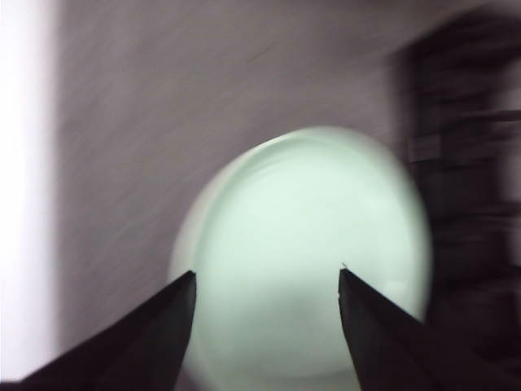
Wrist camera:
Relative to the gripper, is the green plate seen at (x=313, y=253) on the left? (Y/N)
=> N
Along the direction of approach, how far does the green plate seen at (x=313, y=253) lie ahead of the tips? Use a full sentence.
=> Counting only the direction the gripper points, the green plate seen at (x=313, y=253) is ahead of the jaw tips by 14.7 centimetres.
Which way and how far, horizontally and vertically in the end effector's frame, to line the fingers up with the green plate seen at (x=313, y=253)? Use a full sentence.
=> The sideways and vertical offset from the gripper's axis to the green plate seen at (x=313, y=253) is 3.6 centimetres to the right and 7.6 centimetres down.
